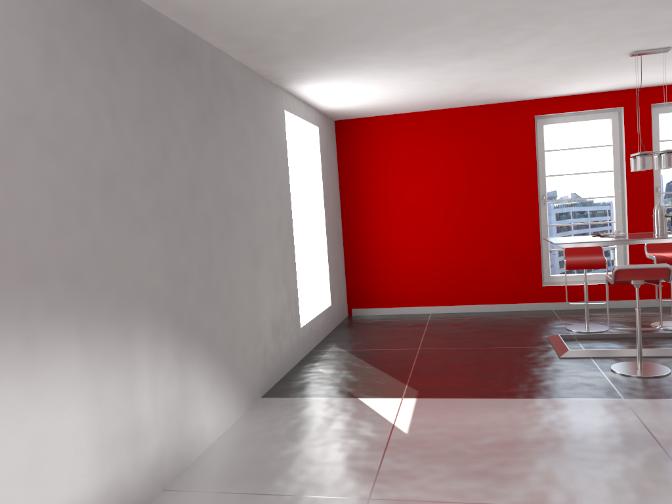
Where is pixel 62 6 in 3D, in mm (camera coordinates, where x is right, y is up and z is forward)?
(-1174, 1053, 2494)

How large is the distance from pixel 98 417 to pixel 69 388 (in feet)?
0.83

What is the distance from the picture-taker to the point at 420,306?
761 cm

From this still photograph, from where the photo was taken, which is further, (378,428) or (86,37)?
(378,428)

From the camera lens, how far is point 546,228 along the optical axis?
7.28m

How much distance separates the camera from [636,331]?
4.53 metres

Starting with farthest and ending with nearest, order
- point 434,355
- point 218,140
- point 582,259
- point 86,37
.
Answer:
point 582,259, point 434,355, point 218,140, point 86,37

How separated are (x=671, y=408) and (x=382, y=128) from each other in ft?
15.9

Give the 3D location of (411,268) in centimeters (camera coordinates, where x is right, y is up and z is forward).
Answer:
(98, -22, 759)

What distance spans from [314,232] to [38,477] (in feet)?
16.1

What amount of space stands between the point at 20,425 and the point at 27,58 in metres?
1.40

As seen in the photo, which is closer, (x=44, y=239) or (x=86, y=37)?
(x=44, y=239)

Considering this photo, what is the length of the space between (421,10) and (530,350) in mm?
3241

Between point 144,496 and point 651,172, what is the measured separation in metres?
6.51

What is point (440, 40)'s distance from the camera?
14.0ft

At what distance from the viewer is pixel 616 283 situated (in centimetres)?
472

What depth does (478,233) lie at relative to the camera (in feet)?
24.2

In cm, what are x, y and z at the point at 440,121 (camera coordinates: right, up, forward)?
(132, 165, 736)

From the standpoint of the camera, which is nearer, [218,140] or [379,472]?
[379,472]

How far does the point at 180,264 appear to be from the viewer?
3.39 m

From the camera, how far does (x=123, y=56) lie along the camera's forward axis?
2931 millimetres

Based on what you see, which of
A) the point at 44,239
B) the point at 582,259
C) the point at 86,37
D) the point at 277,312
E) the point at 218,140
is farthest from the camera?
the point at 582,259

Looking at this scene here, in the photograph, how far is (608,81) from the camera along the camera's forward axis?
6.31 m
